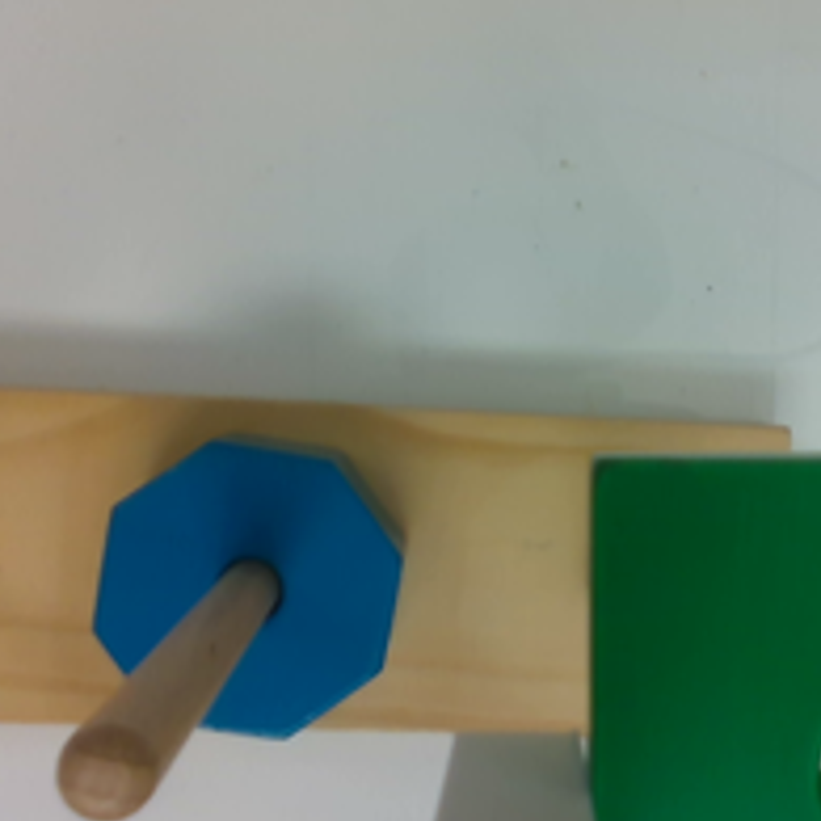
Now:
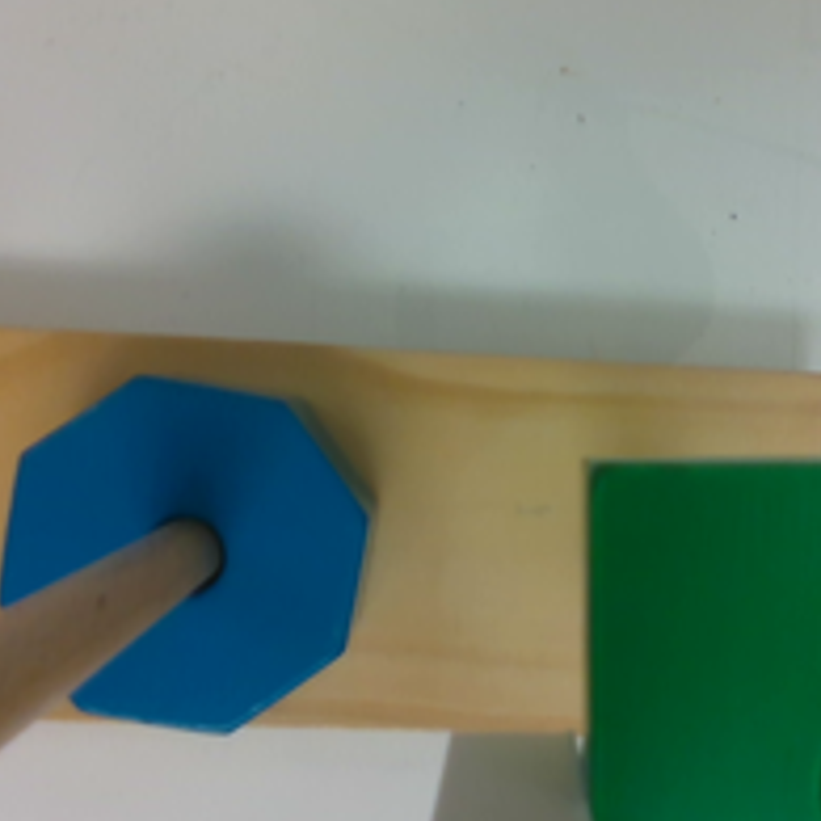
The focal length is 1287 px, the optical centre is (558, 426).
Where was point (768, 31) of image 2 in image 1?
[738, 130]
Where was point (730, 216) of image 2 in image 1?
[706, 289]
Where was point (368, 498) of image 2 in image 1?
[399, 539]
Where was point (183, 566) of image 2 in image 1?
[257, 606]
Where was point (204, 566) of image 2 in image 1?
[268, 601]
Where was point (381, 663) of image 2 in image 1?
[409, 675]
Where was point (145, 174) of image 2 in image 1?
[203, 256]
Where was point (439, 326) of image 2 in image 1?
[456, 385]
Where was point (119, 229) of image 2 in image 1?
[182, 303]
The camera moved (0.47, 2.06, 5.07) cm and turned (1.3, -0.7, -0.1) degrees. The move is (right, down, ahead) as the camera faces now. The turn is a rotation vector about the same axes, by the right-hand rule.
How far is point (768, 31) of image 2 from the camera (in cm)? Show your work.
Same point in image 1: (738, 130)
Lens distortion: small
With the camera's turn undone = (738, 130) rotated by (-1.3, 0.7, 0.1) degrees = (754, 160)
Shift in y = 160 − 31 = 129 px
Pixels from centre = 160 − 426 = -266 px
Depth = (focal length × move down − pixels from centre × move ahead) / shift = (1287 × 2.06 − (-266) × 5.07) / 129 = (2651.22 − (-1348.62)) / 129 = 3999.84 / 129 = 31.0 cm
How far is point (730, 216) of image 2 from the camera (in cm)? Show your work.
Same point in image 1: (706, 289)
Lens distortion: small
With the camera's turn undone = (706, 289) rotated by (-1.3, 0.7, 0.1) degrees = (722, 319)
Shift in y = 319 − 216 = 103 px
Pixels from centre = 319 − 426 = -107 px
Depth = (focal length × move down − pixels from centre × move ahead) / shift = (1287 × 2.06 − (-107) × 5.07) / 103 = (2651.22 − (-542.49)) / 103 = 3193.71 / 103 = 31.0 cm
